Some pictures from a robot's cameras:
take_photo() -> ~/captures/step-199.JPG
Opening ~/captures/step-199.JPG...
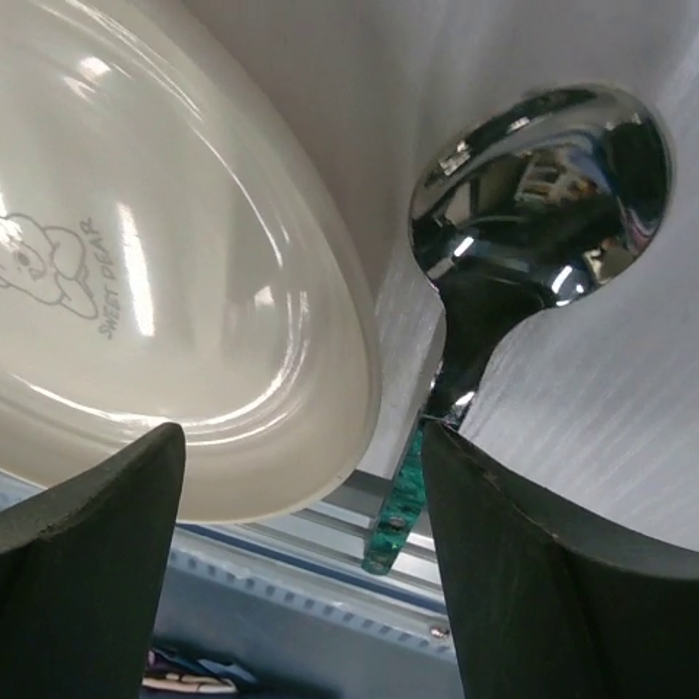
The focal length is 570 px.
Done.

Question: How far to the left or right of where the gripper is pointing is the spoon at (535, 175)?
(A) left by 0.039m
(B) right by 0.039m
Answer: (B) right by 0.039m

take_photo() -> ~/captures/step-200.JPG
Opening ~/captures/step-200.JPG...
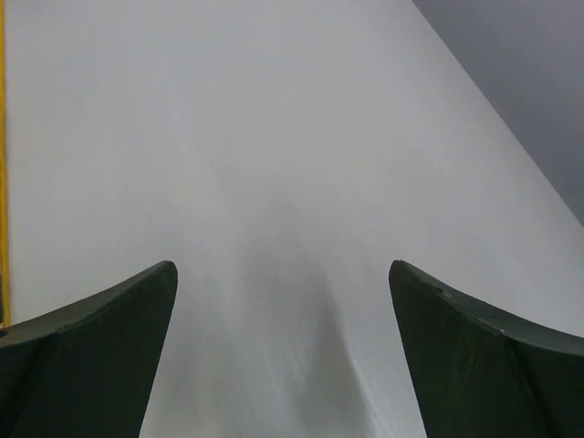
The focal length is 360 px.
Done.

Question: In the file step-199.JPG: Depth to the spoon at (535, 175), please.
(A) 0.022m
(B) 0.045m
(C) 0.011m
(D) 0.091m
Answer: (D) 0.091m

